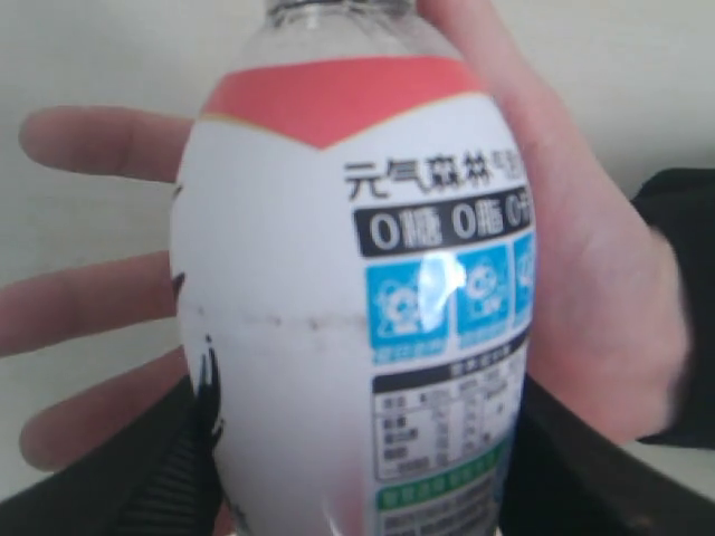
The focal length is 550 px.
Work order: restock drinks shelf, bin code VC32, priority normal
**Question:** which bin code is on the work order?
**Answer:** The bin code is VC32.

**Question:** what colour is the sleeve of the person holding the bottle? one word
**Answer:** Black

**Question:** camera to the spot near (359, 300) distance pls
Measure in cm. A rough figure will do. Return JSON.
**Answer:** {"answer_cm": 7}

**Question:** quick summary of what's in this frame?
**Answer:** A hand is holding up a bottle with a mostly white wrapper, close to the camera, against a pale background.

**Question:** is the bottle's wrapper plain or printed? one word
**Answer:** Printed

